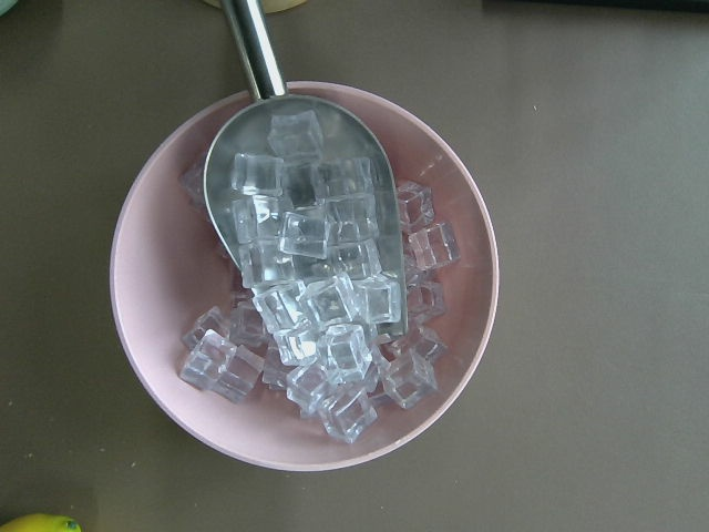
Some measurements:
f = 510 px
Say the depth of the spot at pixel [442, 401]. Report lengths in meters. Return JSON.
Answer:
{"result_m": 0.266}
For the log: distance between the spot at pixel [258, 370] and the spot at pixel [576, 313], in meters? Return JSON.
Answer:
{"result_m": 0.221}
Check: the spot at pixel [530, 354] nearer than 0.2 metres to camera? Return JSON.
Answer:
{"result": false}
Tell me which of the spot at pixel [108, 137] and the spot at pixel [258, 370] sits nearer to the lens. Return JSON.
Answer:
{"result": "spot at pixel [258, 370]"}
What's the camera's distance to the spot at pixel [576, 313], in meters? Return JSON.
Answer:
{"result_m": 0.358}
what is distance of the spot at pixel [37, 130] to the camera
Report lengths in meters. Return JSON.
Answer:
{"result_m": 0.361}
